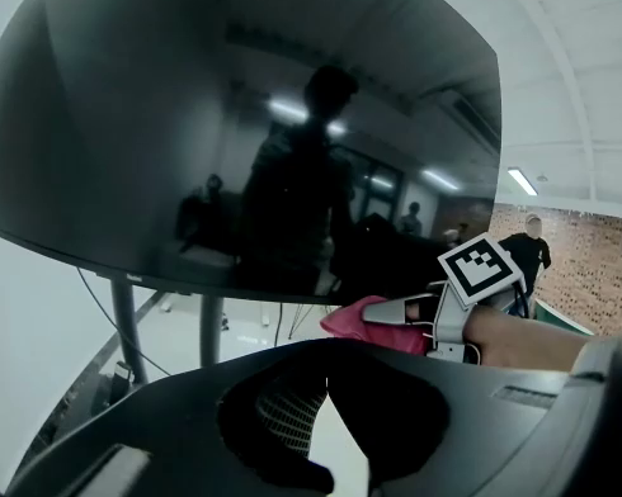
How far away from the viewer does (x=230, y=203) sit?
212mm

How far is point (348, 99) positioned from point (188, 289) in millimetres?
321

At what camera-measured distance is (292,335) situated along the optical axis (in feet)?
5.545

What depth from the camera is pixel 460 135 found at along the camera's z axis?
0.259 m

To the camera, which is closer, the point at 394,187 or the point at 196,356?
the point at 394,187

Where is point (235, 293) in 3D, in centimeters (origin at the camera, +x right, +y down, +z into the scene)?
(-9.9, 6.0, 24.2)

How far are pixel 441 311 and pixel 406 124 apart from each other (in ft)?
0.837

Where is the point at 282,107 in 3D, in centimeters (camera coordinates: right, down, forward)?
(-3.5, -16.5, 19.0)

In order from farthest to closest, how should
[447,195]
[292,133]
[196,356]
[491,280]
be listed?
[196,356] → [447,195] → [292,133] → [491,280]

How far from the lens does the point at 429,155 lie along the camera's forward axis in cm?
25.3

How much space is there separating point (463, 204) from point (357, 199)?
0.234m

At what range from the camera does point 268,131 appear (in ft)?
0.642

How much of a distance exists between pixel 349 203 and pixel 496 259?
183 millimetres

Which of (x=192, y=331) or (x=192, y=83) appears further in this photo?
(x=192, y=331)

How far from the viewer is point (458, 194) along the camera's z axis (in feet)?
0.948

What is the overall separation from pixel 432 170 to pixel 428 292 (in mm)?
196

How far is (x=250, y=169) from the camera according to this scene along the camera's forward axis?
20.6 centimetres

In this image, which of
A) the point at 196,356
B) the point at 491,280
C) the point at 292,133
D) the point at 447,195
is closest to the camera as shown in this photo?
the point at 491,280

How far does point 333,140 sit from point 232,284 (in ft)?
0.733

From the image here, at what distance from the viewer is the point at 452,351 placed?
15.3 cm

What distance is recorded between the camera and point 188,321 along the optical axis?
152.4cm

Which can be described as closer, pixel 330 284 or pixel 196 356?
pixel 330 284

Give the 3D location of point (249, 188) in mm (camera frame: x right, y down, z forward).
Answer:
(-72, -70, 212)
